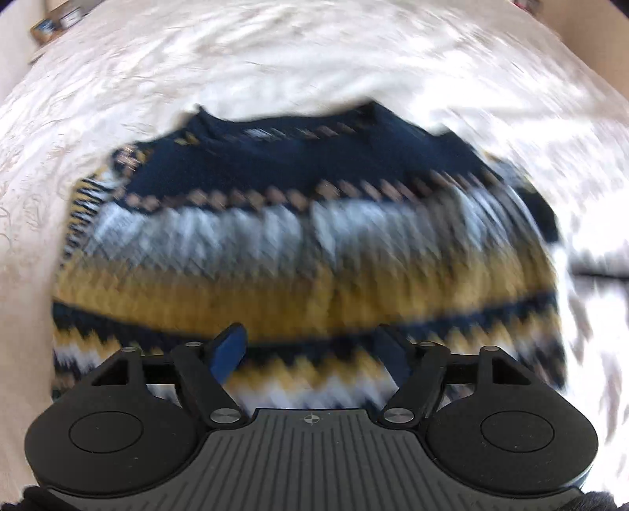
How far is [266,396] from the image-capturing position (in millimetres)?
181

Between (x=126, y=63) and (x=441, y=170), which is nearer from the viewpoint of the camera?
(x=441, y=170)

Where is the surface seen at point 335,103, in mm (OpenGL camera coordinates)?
(22, 167, -273)

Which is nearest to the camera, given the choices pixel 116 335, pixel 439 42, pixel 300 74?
pixel 116 335

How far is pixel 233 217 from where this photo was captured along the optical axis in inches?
8.67

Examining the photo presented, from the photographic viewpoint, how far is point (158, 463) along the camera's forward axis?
4.3 centimetres

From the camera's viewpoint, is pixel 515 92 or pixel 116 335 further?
pixel 515 92

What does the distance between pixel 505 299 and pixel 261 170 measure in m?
0.228

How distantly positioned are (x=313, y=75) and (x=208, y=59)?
148mm

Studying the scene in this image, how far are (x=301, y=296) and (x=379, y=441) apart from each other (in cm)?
15.2

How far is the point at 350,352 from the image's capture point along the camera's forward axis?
7.55 inches

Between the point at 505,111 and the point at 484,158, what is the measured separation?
0.132m

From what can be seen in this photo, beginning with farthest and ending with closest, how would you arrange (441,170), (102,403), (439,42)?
(439,42), (441,170), (102,403)

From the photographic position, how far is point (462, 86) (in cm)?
30.7

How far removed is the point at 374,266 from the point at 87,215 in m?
0.268

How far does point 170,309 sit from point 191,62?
0.322 metres

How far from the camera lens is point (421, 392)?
7.1cm

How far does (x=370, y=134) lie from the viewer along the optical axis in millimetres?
246

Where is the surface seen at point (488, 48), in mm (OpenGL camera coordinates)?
(338, 414, -372)

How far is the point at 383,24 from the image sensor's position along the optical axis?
0.358m

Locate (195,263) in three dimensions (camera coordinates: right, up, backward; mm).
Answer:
(-90, -1, -208)

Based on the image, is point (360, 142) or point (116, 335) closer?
point (116, 335)

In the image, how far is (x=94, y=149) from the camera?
23.9 centimetres
